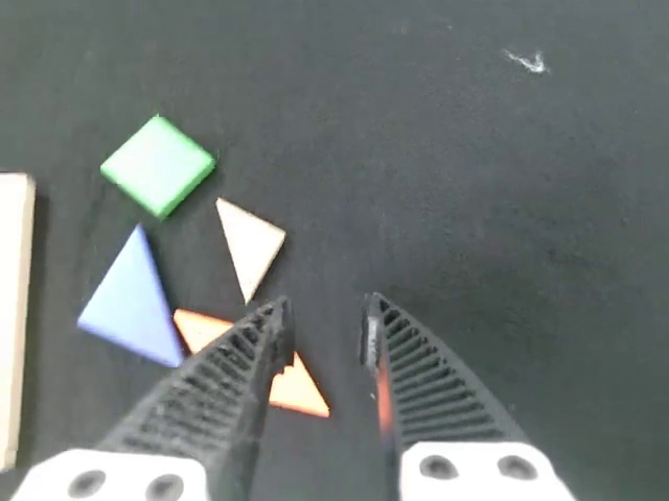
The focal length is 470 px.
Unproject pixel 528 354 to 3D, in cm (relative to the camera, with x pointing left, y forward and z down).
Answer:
(-8.8, 21.0, 4.9)

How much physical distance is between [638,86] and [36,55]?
12.22 inches

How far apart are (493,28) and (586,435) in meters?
0.208

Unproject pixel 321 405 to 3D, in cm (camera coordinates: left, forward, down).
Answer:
(0.3, 19.5, 6.6)

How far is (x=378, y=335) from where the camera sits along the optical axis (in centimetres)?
11.8

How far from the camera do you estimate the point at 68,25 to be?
23.8 cm

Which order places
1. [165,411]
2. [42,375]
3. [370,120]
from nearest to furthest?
[165,411] < [42,375] < [370,120]

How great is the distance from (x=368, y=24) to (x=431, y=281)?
141 mm

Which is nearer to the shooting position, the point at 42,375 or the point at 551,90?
the point at 42,375

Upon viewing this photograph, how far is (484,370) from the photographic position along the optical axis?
20.7 cm

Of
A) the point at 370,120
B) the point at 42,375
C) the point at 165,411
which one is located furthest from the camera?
the point at 370,120

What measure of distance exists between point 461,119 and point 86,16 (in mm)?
197

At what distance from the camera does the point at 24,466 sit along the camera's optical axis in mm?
181

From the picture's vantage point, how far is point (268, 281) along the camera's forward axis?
210 millimetres

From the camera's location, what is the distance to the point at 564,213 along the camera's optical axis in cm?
23.1

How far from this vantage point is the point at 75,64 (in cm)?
23.2

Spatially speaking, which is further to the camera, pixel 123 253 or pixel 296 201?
pixel 296 201

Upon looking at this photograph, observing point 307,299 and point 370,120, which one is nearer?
point 307,299

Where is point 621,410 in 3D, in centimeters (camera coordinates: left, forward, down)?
(-12.7, 20.6, 7.3)

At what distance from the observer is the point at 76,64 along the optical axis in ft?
0.762

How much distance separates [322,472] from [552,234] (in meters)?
0.150

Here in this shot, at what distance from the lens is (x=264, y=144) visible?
0.751 feet

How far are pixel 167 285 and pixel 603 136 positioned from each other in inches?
8.93
